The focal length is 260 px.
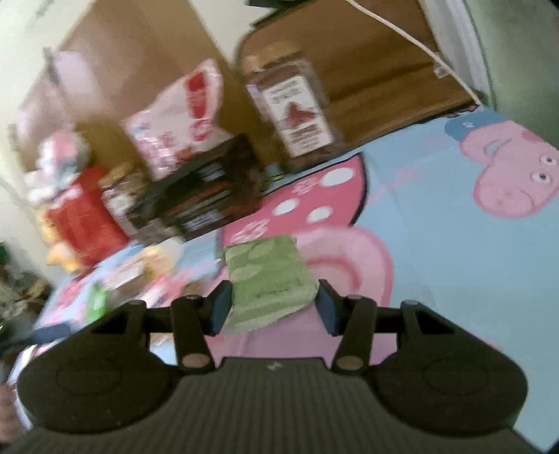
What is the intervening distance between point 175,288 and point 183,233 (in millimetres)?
117

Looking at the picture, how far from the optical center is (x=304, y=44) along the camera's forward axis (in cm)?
35.9

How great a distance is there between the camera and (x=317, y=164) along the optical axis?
0.330 metres

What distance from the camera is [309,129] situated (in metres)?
0.306

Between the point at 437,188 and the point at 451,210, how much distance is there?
0.103 ft

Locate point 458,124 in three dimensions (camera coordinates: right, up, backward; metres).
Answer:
(0.223, 0.121, -0.238)

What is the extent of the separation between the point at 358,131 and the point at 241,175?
0.572 feet

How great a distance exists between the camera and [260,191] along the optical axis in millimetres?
336

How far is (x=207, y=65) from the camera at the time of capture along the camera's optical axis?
401 mm

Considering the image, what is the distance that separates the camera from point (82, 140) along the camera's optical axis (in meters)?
0.481

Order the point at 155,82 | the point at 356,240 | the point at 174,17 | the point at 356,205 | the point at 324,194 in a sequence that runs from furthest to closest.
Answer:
1. the point at 155,82
2. the point at 174,17
3. the point at 324,194
4. the point at 356,205
5. the point at 356,240

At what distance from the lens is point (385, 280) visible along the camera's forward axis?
0.481ft

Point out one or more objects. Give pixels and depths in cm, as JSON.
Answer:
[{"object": "cartoon sheet", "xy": [436, 244], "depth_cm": 14.4}, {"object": "pale green packet", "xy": [270, 280], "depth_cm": 13.2}]

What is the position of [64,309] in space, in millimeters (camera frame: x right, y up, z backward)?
(-467, -188, -417)

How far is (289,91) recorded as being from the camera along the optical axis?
285 millimetres

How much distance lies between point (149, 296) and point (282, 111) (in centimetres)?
26.5

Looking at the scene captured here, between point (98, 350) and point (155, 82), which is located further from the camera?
point (155, 82)
